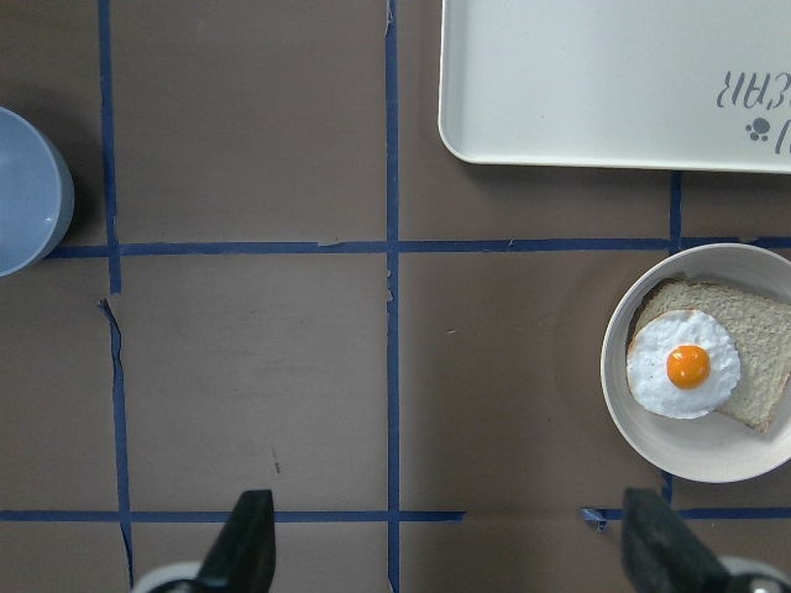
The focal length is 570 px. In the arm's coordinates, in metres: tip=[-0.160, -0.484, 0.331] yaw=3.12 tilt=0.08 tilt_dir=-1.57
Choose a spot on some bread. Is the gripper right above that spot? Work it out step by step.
Bread: pixel (757, 321)
Spot straight below the gripper: (417, 352)
Gap right in the image ≈ 0.284 m
Gap up in the image ≈ 0.023 m
Image right, in the arm's axes = (cos(yaw), sin(yaw)) = (cos(3.12), sin(3.12)) = (-1.000, 0.022)
Image up, in the arm's axes = (-sin(yaw), cos(yaw)) = (-0.022, -1.000)
Move = gap right * image right + gap up * image up = 0.284 * (-1.000, 0.022) + 0.023 * (-0.022, -1.000) = (-0.285, -0.017) m
Target = tip + move = (-0.160, -0.484) + (-0.285, -0.017) = (-0.445, -0.501) m
Distance to move = sqrt((-0.285)^2 + (-0.017)^2) = 0.286 m
Lined up (within 0.02 m)? 0.286 >= 0.02, so no
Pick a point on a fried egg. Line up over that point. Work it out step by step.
Fried egg: pixel (682, 357)
Spot straight below the gripper: (417, 352)
Gap right in the image ≈ 0.216 m
Gap up in the image ≈ -0.004 m
Image right, in the arm's axes = (cos(yaw), sin(yaw)) = (cos(3.12), sin(3.12)) = (-1.000, 0.022)
Image up, in the arm's axes = (-sin(yaw), cos(yaw)) = (-0.022, -1.000)
Move = gap right * image right + gap up * image up = 0.216 * (-1.000, 0.022) + (-0.004) * (-0.022, -1.000) = (-0.216, 0.009) m
Target = tip + move = (-0.160, -0.484) + (-0.216, 0.009) = (-0.376, -0.475) m
Distance to move = sqrt((-0.216)^2 + 0.009^2) = 0.216 m
Lined up already (within 0.02 m)? 0.216 >= 0.02, so no
